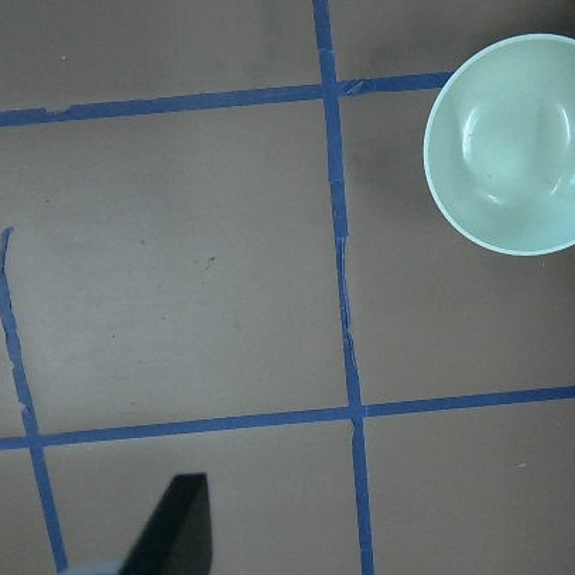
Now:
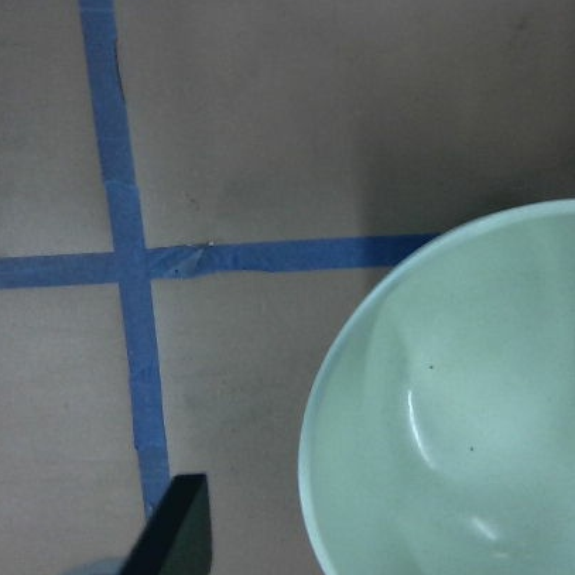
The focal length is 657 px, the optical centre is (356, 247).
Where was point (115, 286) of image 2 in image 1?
[321, 100]
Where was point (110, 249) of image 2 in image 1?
[320, 82]
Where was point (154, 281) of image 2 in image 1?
[340, 98]
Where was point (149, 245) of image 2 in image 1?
[338, 79]
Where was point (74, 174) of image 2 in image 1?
[304, 46]
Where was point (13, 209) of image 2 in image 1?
[276, 64]
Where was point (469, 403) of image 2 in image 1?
[489, 152]
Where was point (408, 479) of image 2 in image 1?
[462, 185]
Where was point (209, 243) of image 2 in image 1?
[366, 78]
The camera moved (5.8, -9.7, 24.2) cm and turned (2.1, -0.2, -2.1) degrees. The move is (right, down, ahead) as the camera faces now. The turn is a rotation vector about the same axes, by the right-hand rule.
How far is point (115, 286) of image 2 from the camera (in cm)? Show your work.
Same point in image 1: (321, 100)
Lens distortion: small
Without the rotation = (321, 100) rotated by (-2.1, 0.2, 2.1) degrees = (328, 124)
Parallax in x = 328 - 115 = 213 px
Pixels from centre = 328 - 356 = -28 px
Depth = (focal length * move right - pixels from centre * move ahead) / parallax = (657 * 5.8 - (-28) * 24.2) / 213 = (3810.6 - (-677.6)) / 213 = 4488.2 / 213 = 21.1 cm
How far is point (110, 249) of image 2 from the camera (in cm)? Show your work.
Same point in image 1: (320, 82)
Lens distortion: small
Without the rotation = (320, 82) rotated by (-2.1, 0.2, 2.1) degrees = (328, 106)
Parallax in x = 328 - 110 = 218 px
Pixels from centre = 328 - 356 = -28 px
Depth = (focal length * move right - pixels from centre * move ahead) / parallax = (657 * 5.8 - (-28) * 24.2) / 218 = (3810.6 - (-677.6)) / 218 = 4488.2 / 218 = 20.6 cm
